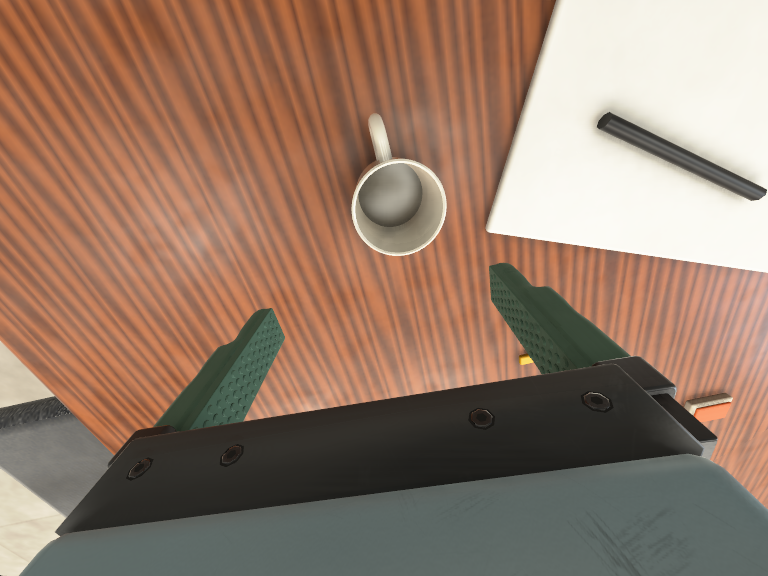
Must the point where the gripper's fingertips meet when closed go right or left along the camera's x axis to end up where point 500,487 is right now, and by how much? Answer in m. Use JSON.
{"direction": "right", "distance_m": 0.019}

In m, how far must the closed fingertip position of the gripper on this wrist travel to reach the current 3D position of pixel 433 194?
0.16

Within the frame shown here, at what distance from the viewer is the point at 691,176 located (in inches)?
12.94

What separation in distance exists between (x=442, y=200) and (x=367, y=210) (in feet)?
0.34

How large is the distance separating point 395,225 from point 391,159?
0.352 feet

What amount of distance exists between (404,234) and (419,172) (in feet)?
0.20

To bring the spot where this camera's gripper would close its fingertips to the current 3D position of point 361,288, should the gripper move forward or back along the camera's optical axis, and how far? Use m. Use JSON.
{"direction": "forward", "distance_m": 0.222}

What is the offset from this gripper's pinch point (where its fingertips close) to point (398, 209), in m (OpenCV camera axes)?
(0.018, -0.096, 0.175)

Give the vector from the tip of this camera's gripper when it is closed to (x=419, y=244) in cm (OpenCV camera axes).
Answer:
(3.4, -4.7, 11.4)

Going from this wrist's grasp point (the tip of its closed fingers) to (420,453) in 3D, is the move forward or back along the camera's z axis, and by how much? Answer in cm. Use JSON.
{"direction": "back", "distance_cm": 10.1}

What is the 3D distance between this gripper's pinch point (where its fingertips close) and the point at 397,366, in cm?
30.3

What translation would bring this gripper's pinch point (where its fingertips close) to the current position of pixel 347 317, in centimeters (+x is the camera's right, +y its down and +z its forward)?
(-4.7, 3.1, 24.0)

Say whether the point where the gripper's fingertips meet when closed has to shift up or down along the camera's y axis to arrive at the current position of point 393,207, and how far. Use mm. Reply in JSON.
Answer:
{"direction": "up", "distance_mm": 97}

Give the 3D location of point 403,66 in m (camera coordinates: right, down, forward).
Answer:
(0.018, -0.207, 0.276)

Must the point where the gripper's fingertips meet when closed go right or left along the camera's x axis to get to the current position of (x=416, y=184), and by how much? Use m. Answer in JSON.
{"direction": "right", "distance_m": 0.037}

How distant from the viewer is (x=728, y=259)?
14.96 inches

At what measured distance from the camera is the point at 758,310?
0.44m

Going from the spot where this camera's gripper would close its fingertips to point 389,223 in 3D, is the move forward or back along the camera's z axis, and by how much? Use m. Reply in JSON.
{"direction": "forward", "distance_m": 0.182}

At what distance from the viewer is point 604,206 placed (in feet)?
1.11

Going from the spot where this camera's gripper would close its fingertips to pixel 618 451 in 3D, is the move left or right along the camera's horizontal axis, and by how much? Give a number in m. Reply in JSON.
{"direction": "right", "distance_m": 0.038}
